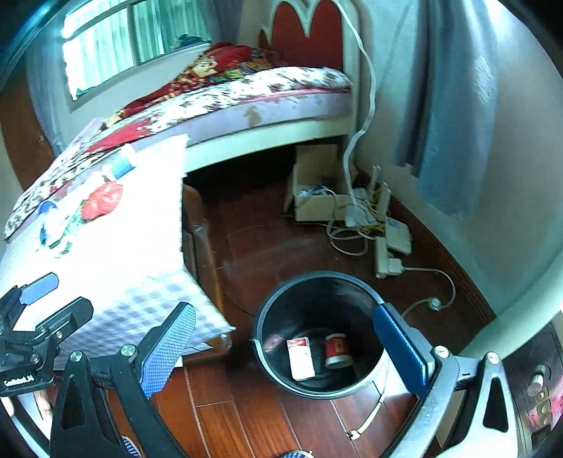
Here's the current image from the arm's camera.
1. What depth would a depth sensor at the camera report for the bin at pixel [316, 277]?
~41.1 cm
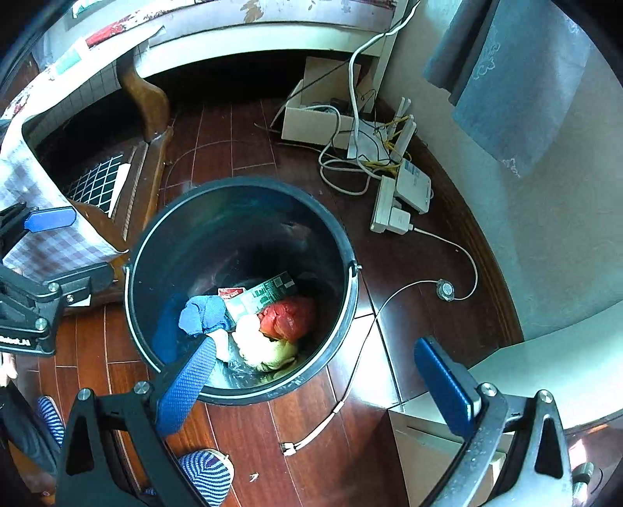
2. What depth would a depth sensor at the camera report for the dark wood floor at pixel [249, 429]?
~34.7 cm
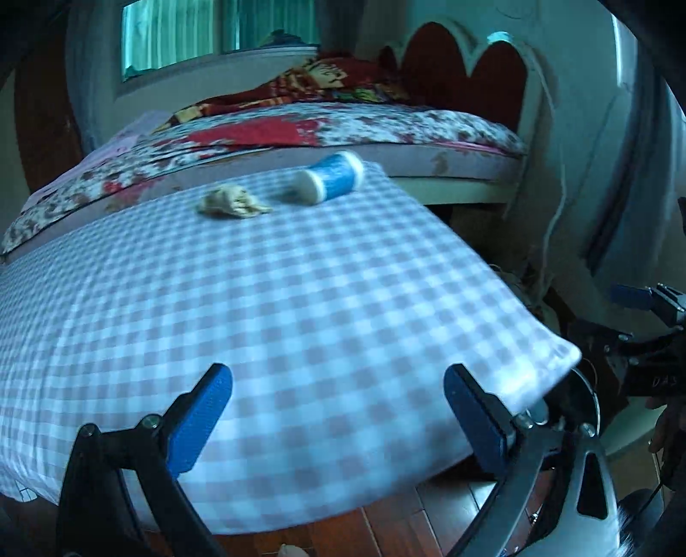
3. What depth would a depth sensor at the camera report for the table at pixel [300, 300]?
~23.2 cm
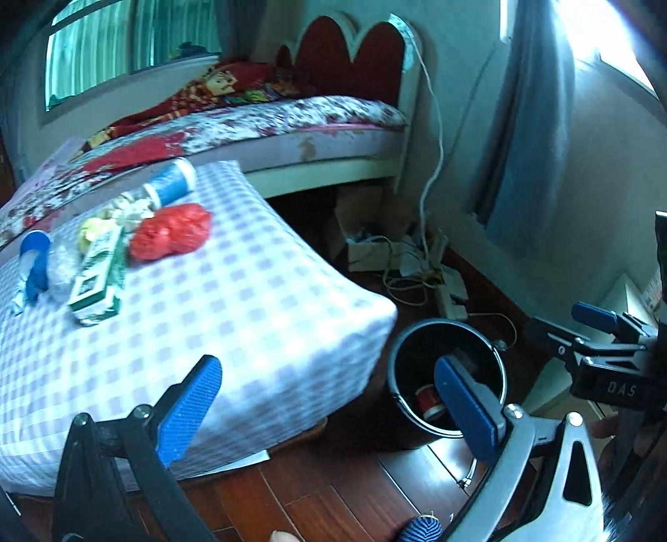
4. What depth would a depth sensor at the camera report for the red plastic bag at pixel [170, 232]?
~24.4 cm
